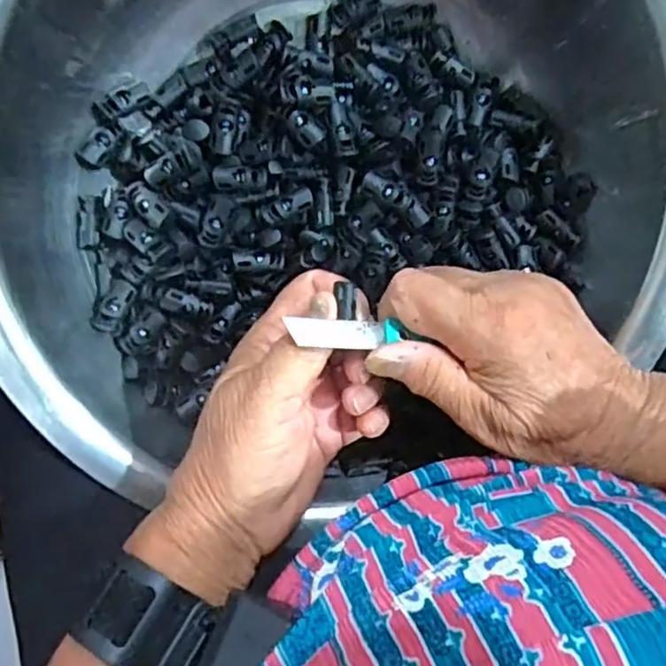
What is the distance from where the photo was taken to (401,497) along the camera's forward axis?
285mm

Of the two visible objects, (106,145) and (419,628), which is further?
(106,145)

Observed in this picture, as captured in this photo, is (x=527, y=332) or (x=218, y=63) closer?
(x=527, y=332)

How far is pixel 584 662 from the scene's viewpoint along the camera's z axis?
0.576 feet

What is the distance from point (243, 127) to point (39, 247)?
11.7cm

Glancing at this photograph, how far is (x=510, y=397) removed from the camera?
0.899 feet

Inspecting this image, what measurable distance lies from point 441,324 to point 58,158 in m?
0.20

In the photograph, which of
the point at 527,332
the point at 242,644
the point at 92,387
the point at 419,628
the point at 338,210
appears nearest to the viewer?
the point at 419,628

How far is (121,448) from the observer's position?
0.32 metres

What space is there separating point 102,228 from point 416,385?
18.0 centimetres

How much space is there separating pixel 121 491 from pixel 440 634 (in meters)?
0.18

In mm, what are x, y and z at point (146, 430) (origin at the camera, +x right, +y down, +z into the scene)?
(-93, 49, 334)

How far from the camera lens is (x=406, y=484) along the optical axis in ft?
0.94

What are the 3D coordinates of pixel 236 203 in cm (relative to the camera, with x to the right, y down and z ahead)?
(-4.9, -6.5, 33.4)

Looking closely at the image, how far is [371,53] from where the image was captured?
0.34m

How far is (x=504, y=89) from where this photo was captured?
0.37 m

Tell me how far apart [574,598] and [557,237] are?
214 millimetres

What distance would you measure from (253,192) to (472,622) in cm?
22.6

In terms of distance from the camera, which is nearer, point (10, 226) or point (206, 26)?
point (10, 226)

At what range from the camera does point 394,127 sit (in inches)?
13.21

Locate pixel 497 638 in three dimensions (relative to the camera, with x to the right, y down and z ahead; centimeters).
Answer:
(4.7, 8.7, 18.9)

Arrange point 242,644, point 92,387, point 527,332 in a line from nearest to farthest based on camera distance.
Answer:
1. point 242,644
2. point 527,332
3. point 92,387

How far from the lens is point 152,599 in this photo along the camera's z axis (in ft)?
0.84
